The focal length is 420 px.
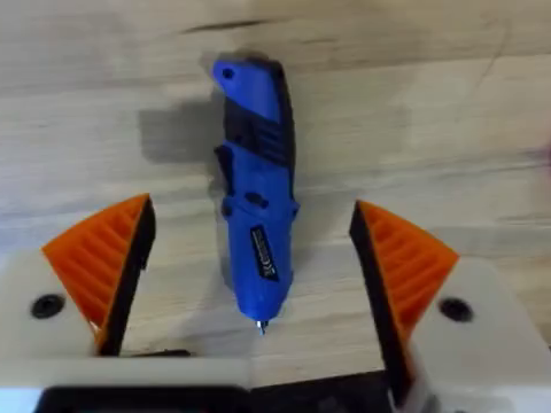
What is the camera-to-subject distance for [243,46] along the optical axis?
28.3 cm

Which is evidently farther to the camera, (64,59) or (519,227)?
(519,227)

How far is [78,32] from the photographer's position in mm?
259

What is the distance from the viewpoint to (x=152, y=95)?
0.28m

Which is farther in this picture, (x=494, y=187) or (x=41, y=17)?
(x=494, y=187)

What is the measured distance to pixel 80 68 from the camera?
10.49 inches

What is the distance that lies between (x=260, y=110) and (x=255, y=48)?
6.0 centimetres

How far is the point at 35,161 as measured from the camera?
28.4 cm

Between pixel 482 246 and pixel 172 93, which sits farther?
pixel 482 246

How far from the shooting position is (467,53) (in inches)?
12.46

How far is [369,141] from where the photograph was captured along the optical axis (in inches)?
12.94

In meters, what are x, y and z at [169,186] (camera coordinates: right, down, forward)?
(-0.080, -0.015, 0.311)

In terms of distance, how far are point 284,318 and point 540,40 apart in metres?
0.30

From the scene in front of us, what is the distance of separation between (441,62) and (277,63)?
0.443ft

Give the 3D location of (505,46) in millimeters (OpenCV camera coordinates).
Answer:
(169, -118, 320)

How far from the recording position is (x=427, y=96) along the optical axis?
0.32 metres

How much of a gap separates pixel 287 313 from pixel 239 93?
21.3 cm

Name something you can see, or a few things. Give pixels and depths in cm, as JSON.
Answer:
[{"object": "screwdriver", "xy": [258, 172], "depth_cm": 26.8}]
